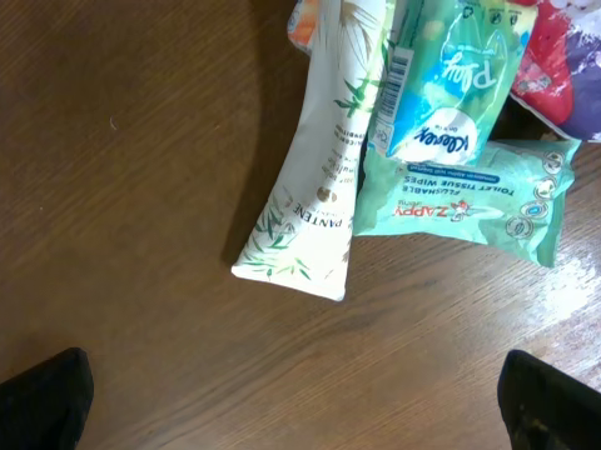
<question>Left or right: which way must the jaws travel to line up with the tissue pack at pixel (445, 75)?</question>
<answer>right</answer>
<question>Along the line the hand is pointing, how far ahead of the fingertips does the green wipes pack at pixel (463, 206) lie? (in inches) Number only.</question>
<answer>5.9</answer>
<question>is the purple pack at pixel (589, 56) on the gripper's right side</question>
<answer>yes</answer>
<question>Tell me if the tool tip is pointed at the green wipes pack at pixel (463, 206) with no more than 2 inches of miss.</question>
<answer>no</answer>
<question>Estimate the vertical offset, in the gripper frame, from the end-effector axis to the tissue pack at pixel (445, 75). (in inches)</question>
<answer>up: 2.2</answer>
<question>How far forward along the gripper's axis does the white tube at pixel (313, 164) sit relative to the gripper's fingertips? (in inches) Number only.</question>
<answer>5.8</answer>
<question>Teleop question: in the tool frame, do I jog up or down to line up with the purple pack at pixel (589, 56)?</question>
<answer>up</answer>
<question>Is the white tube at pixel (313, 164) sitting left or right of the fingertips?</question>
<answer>right</answer>
